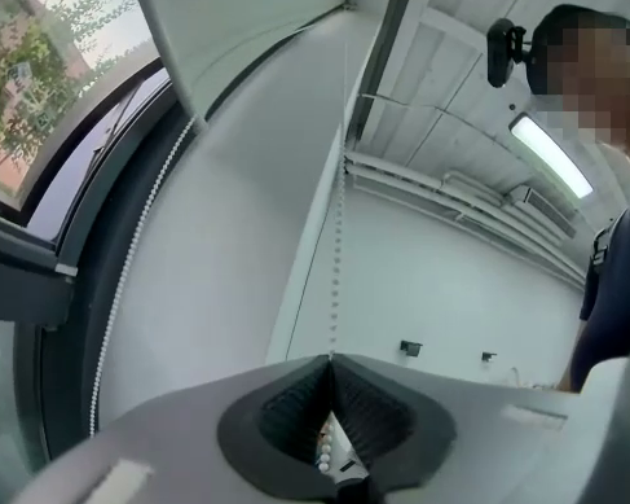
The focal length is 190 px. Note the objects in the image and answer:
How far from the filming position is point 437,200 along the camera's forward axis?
178.3 centimetres

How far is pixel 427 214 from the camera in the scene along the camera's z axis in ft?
6.83

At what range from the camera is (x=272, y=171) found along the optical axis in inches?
10.36

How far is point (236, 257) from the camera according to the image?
22.6 centimetres

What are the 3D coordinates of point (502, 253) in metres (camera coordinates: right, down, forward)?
(2.585, -0.008, 2.033)

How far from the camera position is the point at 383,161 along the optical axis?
5.377ft

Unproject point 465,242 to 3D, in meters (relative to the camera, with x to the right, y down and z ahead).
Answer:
(1.845, -0.128, 2.026)

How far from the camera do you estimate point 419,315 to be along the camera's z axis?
1.74m

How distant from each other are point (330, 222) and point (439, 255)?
50.44 inches

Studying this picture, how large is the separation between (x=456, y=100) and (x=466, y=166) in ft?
2.53

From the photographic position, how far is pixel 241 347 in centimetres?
19.7

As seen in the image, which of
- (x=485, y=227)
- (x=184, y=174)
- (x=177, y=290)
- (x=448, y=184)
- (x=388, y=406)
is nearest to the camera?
(x=388, y=406)

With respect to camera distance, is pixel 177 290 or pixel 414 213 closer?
pixel 177 290

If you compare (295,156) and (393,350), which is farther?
(393,350)

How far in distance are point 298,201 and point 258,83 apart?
1.038 feet

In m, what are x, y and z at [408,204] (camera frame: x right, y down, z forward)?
(1.034, -0.546, 2.018)

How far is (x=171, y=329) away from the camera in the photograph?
198 mm

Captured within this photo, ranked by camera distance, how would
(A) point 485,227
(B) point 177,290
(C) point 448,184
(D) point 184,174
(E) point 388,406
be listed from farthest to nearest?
(A) point 485,227 → (C) point 448,184 → (D) point 184,174 → (B) point 177,290 → (E) point 388,406

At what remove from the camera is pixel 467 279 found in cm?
189.1

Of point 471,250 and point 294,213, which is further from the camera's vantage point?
point 471,250

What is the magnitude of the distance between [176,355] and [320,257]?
5.411 feet

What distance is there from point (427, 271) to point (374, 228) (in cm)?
74.0

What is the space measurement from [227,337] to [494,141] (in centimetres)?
232.8
